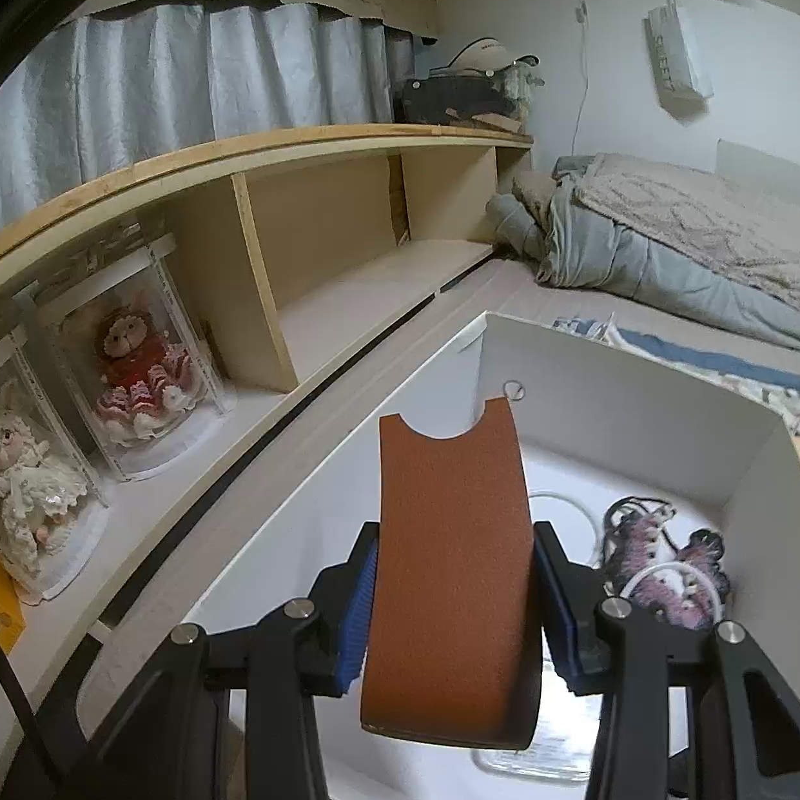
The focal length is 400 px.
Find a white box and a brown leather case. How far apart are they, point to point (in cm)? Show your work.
White box: pixel (609, 423), depth ≈ 30.6 cm
Brown leather case: pixel (451, 670), depth ≈ 8.2 cm
Difference in the image plane ≈ 14.2 cm
Depth difference = 30.6 - 8.2 = 22.4 cm
Straight-line distance = √(difference in the image plane² + depth difference²) = √(14.2² + 22.4²) = 26.5 cm
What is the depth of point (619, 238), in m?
0.633
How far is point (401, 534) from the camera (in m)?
0.105
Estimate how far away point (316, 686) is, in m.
0.063
